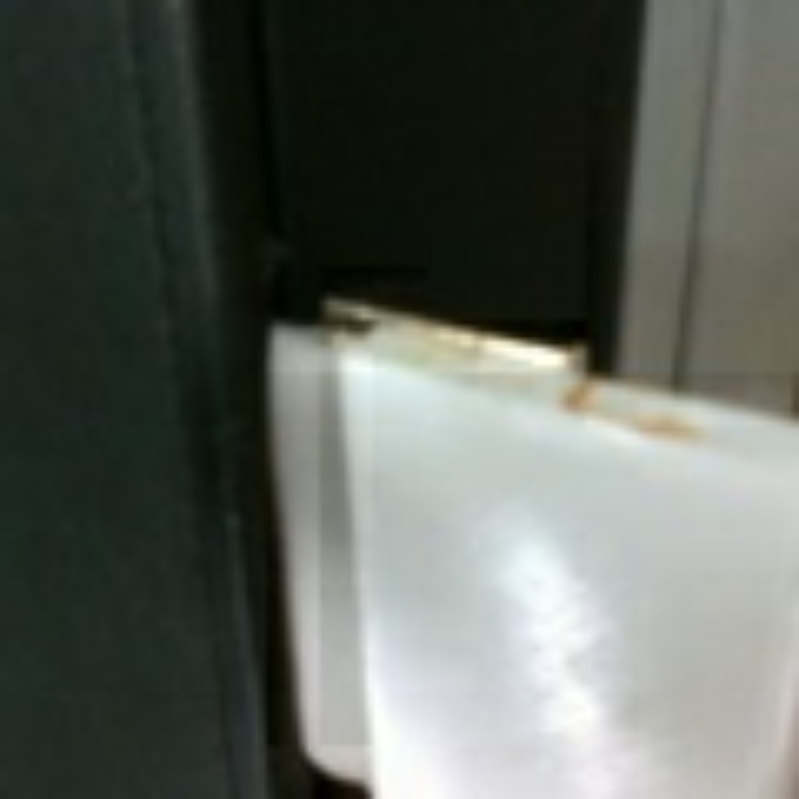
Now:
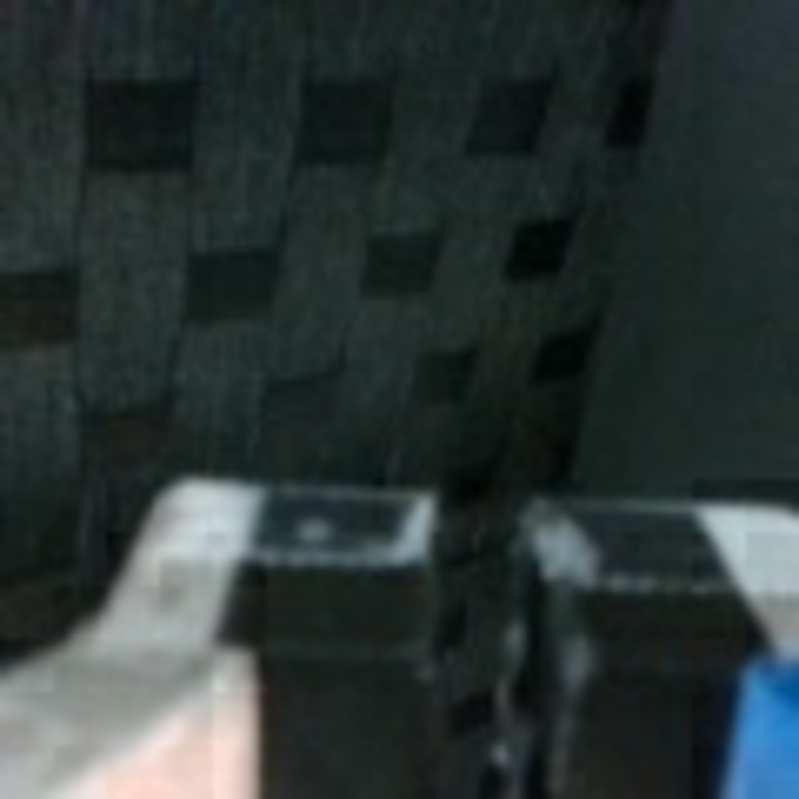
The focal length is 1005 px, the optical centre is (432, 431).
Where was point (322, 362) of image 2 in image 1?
out of view
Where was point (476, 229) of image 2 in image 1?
out of view
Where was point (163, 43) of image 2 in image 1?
out of view
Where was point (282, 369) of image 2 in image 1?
out of view
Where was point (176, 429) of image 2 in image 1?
out of view
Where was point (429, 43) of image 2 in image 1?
out of view
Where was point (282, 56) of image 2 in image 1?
out of view
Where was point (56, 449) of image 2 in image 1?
out of view
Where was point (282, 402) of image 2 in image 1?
out of view
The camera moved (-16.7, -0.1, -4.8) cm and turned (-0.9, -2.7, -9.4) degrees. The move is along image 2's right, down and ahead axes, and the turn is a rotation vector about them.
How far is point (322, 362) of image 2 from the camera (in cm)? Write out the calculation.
In image 1: out of view, so can't triangulate
Estimated depth ≈ 41.7 cm
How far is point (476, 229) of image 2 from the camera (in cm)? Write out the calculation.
In image 1: out of view, so can't triangulate
Estimated depth ≈ 42.0 cm
